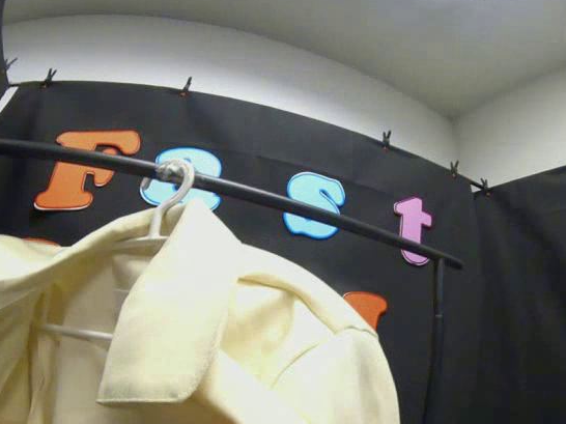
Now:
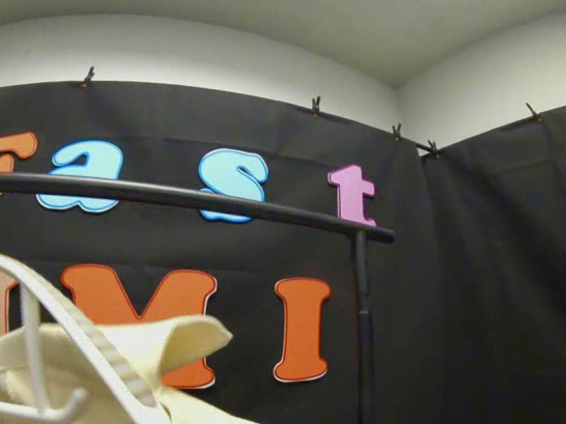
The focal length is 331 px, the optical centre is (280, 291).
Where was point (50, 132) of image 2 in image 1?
[152, 133]
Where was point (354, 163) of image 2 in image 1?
[416, 195]
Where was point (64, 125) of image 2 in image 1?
[165, 130]
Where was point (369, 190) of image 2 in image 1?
[427, 221]
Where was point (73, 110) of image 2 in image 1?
[173, 116]
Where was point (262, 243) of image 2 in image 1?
[333, 261]
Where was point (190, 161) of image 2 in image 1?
[280, 180]
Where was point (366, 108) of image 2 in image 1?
[428, 143]
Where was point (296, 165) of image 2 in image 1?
[369, 193]
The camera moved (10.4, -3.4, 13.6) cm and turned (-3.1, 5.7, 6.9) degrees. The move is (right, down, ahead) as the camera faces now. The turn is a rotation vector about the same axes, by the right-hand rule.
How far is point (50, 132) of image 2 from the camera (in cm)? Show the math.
Match in image 1: (152, 133)
Lens distortion: too large to triangulate
Estimated depth ≈ 68.3 cm
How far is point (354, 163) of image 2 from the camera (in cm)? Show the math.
Match in image 1: (416, 195)
Lens distortion: too large to triangulate
Estimated depth ≈ 111.3 cm
